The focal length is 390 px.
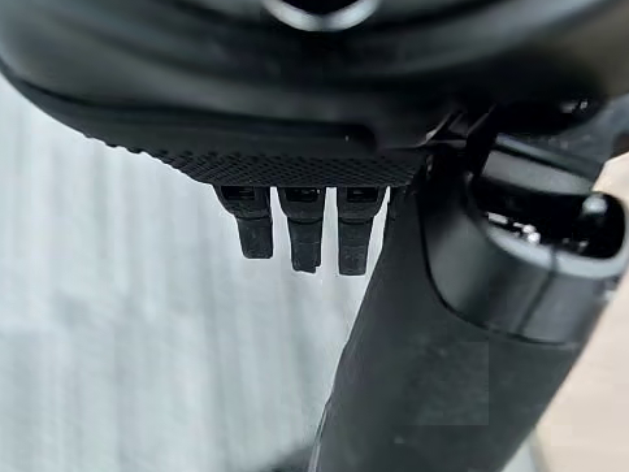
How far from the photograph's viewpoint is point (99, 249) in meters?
0.597

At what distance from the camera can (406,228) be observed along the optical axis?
6.3cm

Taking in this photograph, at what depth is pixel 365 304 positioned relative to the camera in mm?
74

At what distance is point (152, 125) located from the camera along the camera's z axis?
6.4cm

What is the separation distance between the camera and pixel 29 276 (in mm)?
570

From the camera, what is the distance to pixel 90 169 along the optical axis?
0.640 meters

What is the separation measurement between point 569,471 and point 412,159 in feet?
2.246

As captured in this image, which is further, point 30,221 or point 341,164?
point 30,221

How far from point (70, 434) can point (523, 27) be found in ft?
2.069

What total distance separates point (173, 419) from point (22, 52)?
566 millimetres

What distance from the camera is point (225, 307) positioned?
23.35 inches

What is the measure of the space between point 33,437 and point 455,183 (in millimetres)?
630

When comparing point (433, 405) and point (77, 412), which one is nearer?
point (433, 405)

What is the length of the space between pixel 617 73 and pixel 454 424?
0.184 ft

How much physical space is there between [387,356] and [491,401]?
18mm

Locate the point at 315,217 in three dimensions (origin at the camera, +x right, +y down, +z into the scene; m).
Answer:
(0.000, -0.007, 0.150)

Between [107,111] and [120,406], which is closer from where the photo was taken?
[107,111]

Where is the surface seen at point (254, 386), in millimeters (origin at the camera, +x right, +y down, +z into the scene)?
(-85, 214, 560)

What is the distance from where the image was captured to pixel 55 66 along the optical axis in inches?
2.21

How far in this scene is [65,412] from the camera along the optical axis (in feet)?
1.694

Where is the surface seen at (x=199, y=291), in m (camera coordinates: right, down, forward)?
(-0.169, 0.083, 0.596)
